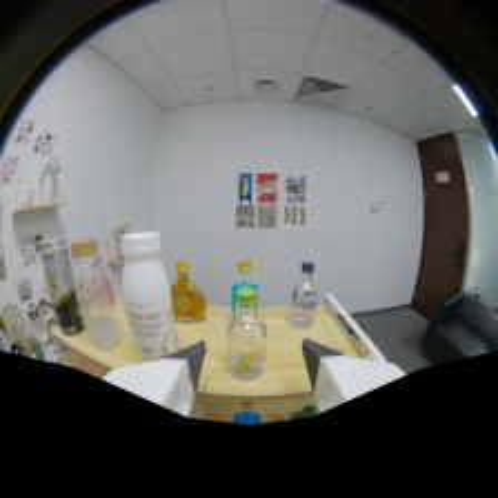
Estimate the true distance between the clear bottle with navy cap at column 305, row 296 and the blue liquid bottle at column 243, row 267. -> 0.095 metres.
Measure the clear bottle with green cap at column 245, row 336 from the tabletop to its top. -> 0.097 metres.
